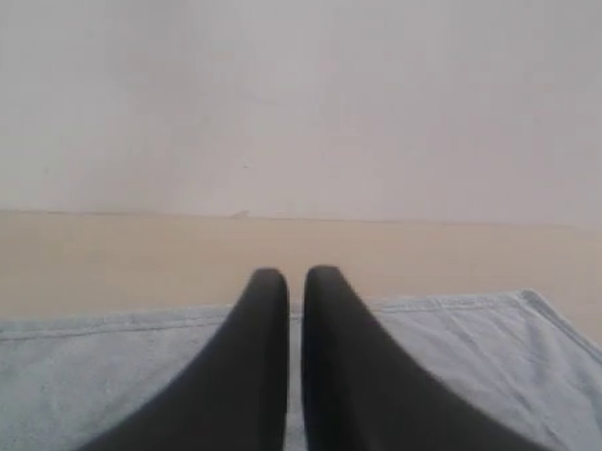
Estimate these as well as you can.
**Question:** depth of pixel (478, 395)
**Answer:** Roughly 21.6 inches.

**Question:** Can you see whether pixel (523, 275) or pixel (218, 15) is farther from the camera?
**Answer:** pixel (523, 275)

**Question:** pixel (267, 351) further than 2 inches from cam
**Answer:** Yep

